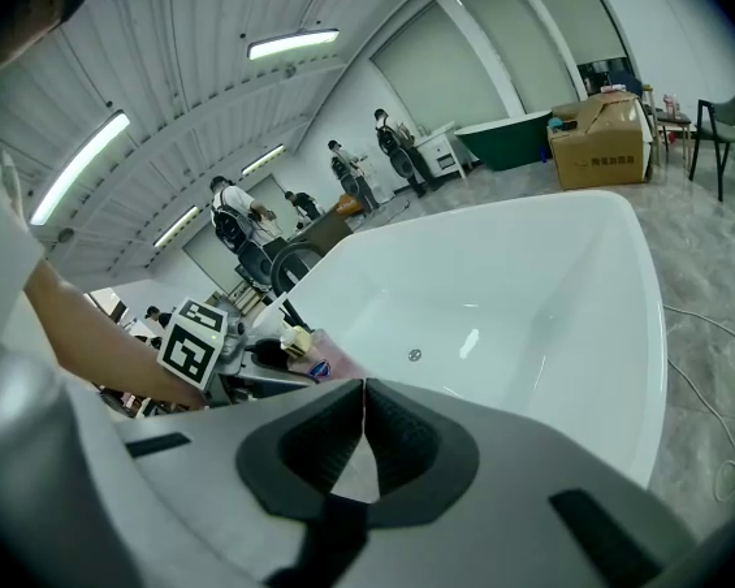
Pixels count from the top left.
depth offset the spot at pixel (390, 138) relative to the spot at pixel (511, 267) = 1.81 m
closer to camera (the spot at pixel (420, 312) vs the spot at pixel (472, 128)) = the spot at pixel (420, 312)
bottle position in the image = (295, 342)
